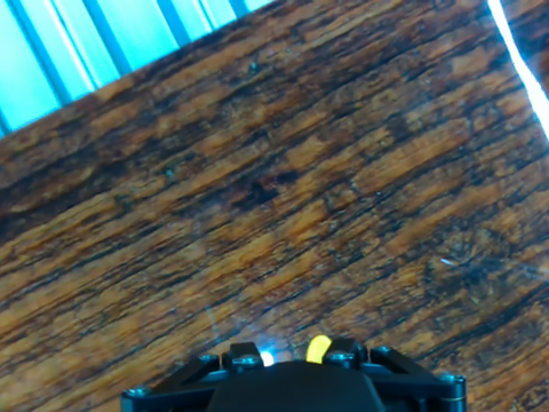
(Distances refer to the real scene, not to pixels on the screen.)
The distance from the point at column 31, row 165 to the point at column 388, row 237 is 8.7 inches.
The point at column 452, row 103 appears at a camera distance of 13.0 inches.
The z-distance from the camera to the point at column 388, row 237 is 13.1 inches.
